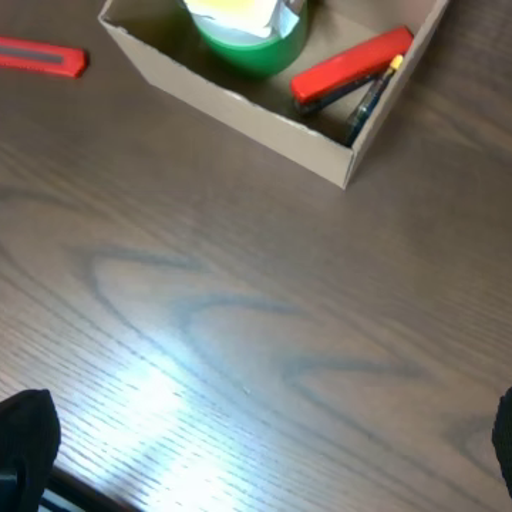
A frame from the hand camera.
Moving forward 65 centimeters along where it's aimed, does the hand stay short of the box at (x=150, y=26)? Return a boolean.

false

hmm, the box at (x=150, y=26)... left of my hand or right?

left

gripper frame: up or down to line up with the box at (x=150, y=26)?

up

